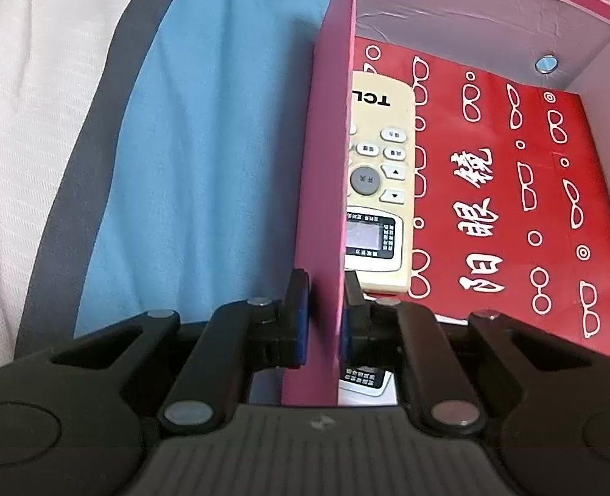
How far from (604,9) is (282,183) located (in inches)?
9.85

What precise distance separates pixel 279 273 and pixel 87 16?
0.724 ft

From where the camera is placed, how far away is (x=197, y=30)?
27.8cm

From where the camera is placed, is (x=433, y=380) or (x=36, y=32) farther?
(x=36, y=32)

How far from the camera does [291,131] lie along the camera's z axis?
0.267 m

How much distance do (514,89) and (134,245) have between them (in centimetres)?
27.3

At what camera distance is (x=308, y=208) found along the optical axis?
0.200 meters

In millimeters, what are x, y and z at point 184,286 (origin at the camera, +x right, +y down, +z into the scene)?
(-60, 20, 221)

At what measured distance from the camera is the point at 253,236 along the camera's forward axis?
239 millimetres

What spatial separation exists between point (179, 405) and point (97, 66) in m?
0.254

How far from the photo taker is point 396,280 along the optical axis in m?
0.227

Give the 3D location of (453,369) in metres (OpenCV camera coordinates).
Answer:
(0.025, 0.021, 0.074)

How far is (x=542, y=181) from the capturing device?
0.269 metres

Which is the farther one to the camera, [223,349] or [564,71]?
[564,71]

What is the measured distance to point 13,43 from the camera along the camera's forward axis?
238 millimetres

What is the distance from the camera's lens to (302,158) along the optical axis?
10.31 inches

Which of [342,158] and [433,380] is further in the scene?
[342,158]

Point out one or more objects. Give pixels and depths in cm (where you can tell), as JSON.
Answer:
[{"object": "blue cloth", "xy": [204, 141], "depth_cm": 25.1}, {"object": "cream TCL remote", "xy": [378, 189], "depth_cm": 23.8}, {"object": "red glasses-print sheet", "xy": [515, 201]}, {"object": "pink box", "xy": [332, 141]}]
